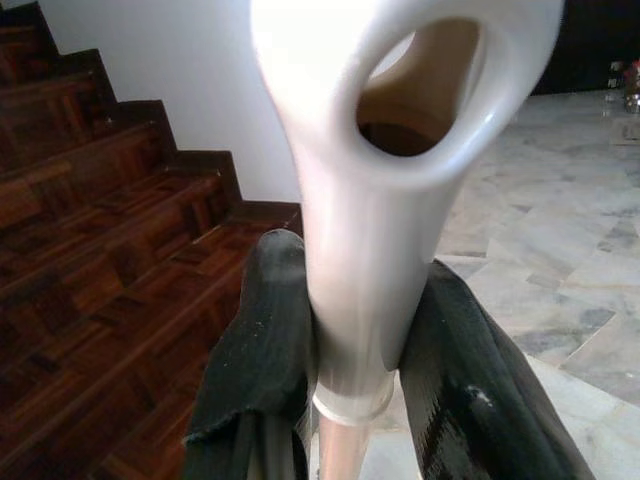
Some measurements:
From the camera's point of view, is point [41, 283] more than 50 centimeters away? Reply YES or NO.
YES
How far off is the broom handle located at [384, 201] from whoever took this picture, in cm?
approx. 5.6 centimeters
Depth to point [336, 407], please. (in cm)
approx. 9.8 centimeters
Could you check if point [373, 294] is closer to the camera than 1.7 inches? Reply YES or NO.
NO
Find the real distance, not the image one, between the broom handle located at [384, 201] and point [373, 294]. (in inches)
approx. 0.6 inches
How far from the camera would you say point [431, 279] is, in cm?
approx. 7.7 centimeters
